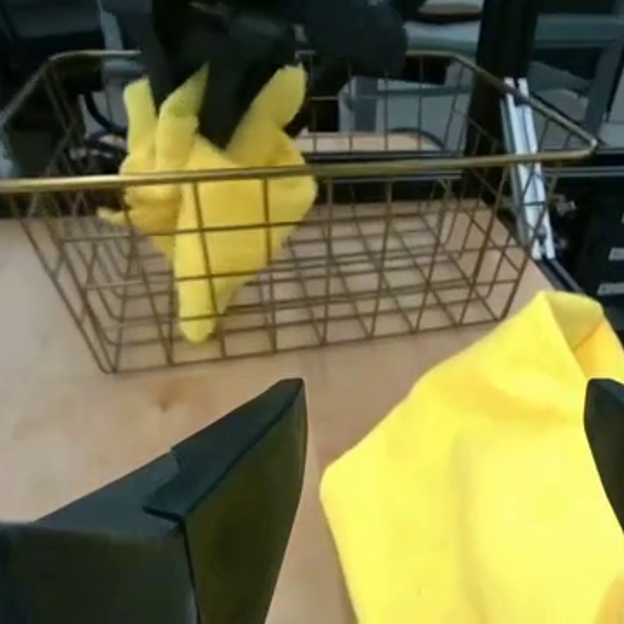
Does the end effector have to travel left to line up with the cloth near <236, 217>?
Yes
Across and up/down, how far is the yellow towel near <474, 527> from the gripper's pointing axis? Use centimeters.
1.5 right / 7.3 down
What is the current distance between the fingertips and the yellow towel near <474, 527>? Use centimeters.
9.2
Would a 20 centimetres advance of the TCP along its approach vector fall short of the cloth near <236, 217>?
No
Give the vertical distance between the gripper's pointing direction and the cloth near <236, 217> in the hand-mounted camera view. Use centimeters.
1.1 up
